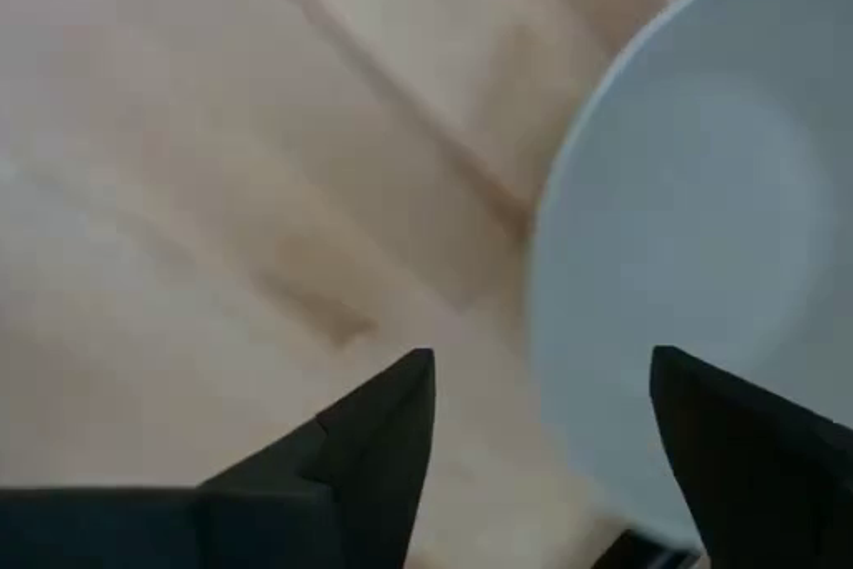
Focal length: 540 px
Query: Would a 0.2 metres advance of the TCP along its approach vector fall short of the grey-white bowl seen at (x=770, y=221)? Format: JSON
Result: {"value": false}
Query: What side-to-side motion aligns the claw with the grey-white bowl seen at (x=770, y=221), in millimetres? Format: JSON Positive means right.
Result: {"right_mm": 103}
